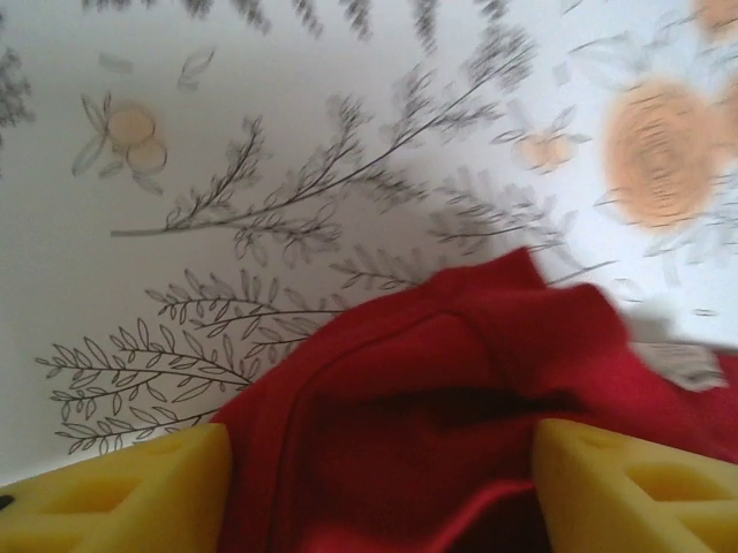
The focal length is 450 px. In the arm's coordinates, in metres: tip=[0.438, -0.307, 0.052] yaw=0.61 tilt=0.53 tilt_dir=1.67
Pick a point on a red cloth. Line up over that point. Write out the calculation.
Red cloth: at (385, 438)
Going straight down, the gripper lands at: (381, 441)
Offset right in the picture ≈ 0.001 m
Offset up in the picture ≈ 0.000 m
Picture right, in the arm's axes = (cos(yaw), sin(yaw)) = (cos(0.61), sin(0.61)) = (0.820, 0.573)
Picture up, in the arm's axes = (-sin(yaw), cos(yaw)) = (-0.573, 0.820)
Move = offset right * picture right + offset up * picture up = 0.001 * (0.820, 0.573) + 0.000 * (-0.573, 0.820) = (0.001, 0.001) m
Target = tip + move = (0.438, -0.307) + (0.001, 0.001) = (0.439, -0.306) m
Length of the move = sqrt(0.001^2 + 0.001^2) = 0.001 m
Lined up to begin with (within 0.02 m)? 0.001 < 0.02, so yes
